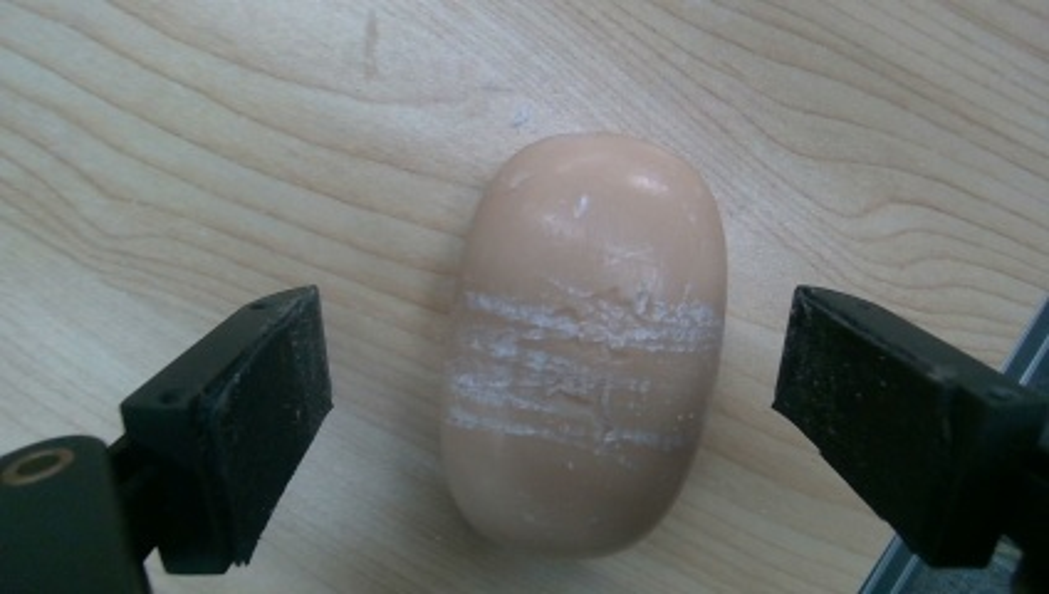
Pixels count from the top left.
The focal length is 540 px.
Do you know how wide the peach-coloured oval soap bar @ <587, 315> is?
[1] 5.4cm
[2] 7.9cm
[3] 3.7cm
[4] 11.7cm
1
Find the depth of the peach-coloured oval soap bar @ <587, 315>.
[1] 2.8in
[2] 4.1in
2
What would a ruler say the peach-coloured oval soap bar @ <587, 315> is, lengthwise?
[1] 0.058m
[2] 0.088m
2
